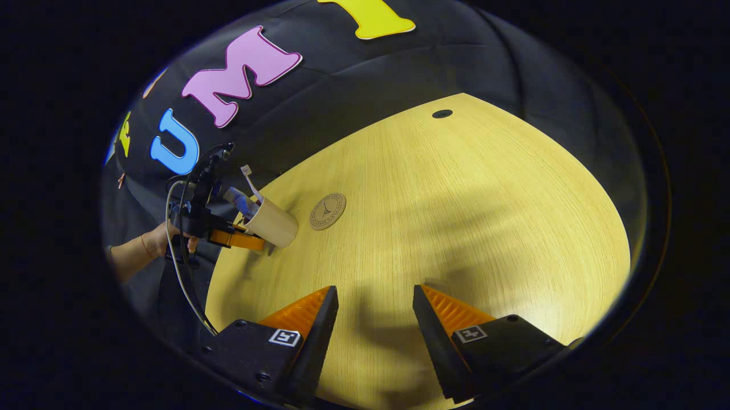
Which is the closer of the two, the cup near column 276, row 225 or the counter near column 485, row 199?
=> the counter
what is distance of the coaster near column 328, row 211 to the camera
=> 34.5 centimetres
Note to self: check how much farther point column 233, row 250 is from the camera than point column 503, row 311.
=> 41.5 centimetres
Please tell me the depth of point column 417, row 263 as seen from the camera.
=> 19.3 centimetres
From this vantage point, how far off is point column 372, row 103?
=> 45.9 centimetres
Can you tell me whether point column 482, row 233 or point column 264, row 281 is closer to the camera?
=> point column 482, row 233
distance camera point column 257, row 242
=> 33.6 centimetres
